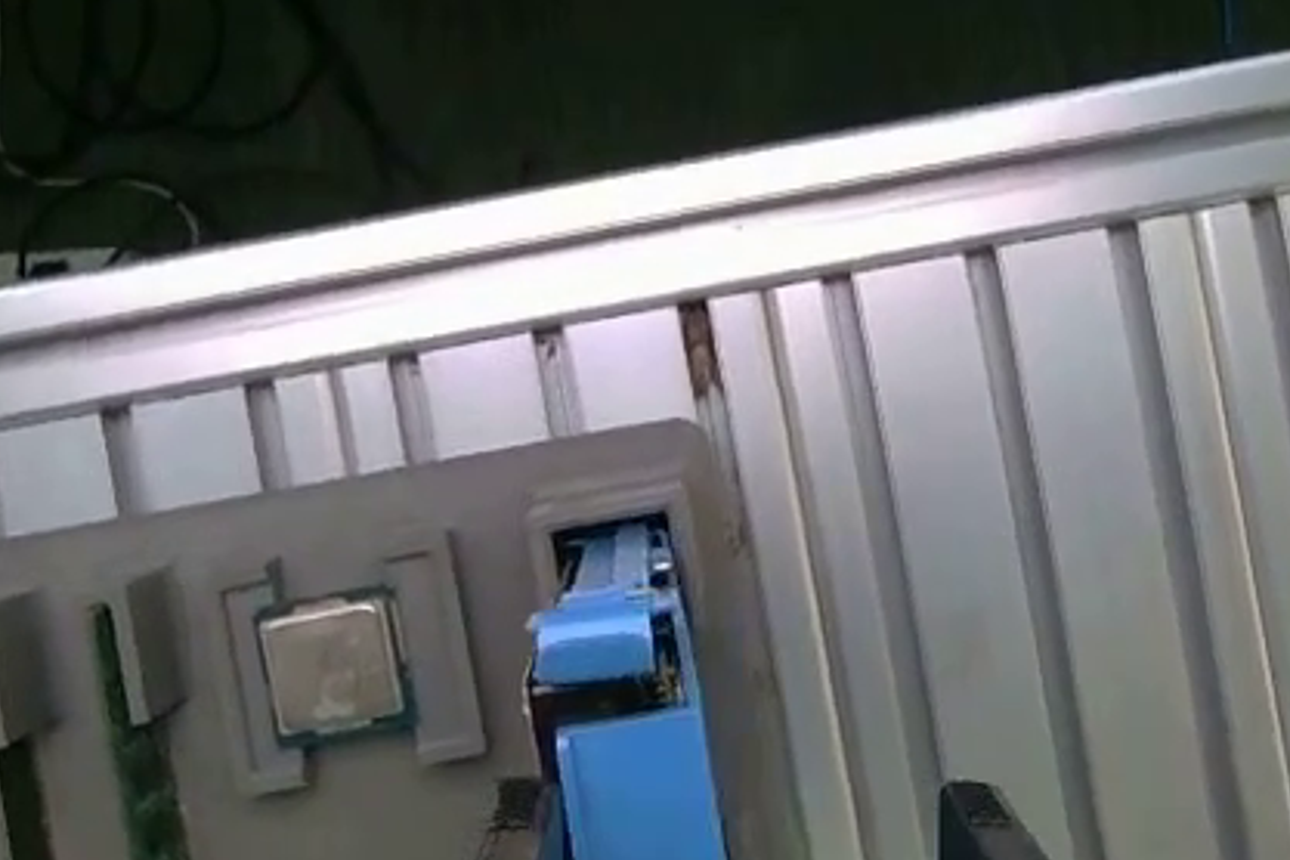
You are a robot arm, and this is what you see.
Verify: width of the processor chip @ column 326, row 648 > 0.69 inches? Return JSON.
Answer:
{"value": true}
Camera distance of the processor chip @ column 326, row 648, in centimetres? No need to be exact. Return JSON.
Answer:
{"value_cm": 31}
